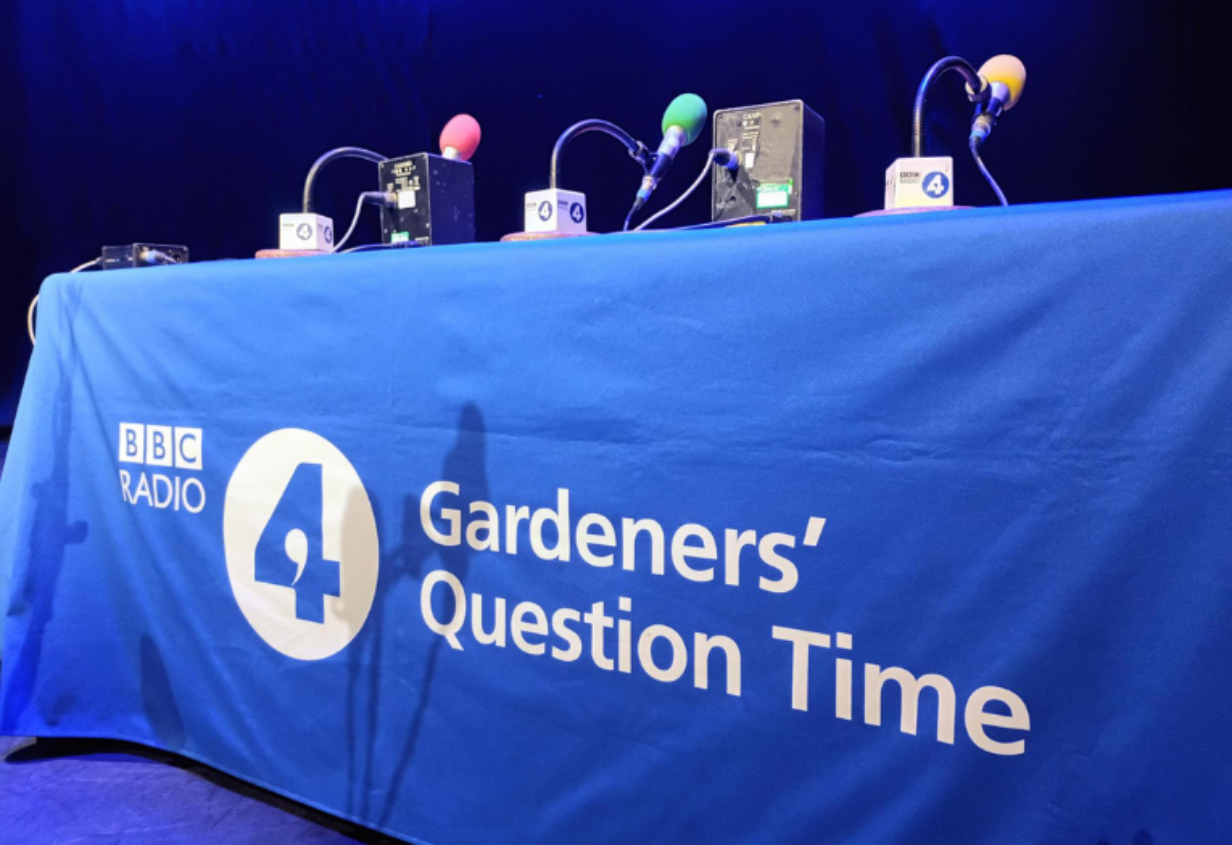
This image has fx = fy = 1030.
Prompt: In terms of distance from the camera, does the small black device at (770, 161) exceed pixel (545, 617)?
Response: Yes.

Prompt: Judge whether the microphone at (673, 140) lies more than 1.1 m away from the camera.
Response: Yes.

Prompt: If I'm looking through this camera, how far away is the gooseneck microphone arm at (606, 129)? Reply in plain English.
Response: The range from the camera to the gooseneck microphone arm at (606, 129) is 1.94 m.

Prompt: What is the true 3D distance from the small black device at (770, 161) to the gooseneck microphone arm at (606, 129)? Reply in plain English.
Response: The distance of the small black device at (770, 161) from the gooseneck microphone arm at (606, 129) is about 0.45 m.

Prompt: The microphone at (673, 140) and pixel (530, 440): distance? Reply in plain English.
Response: The microphone at (673, 140) and pixel (530, 440) sit about 0.71 m from each other.

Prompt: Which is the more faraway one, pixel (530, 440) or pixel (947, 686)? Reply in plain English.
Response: Between pixel (530, 440) and pixel (947, 686), the object deeper in the scene is pixel (530, 440).

